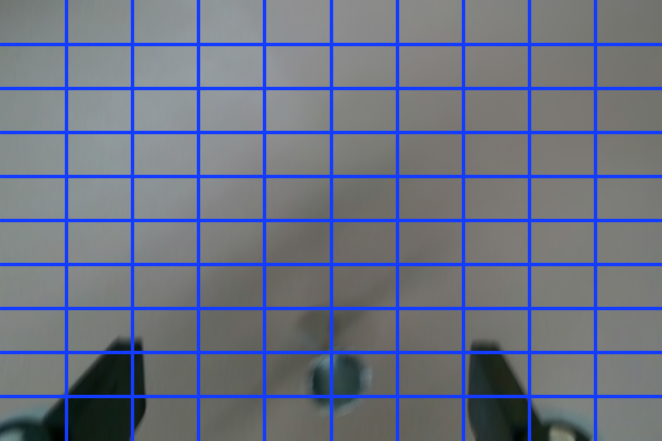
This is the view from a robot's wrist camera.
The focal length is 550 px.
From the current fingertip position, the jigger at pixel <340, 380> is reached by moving 1 centimetre right, 20 centimetres down and 36 centimetres forward.
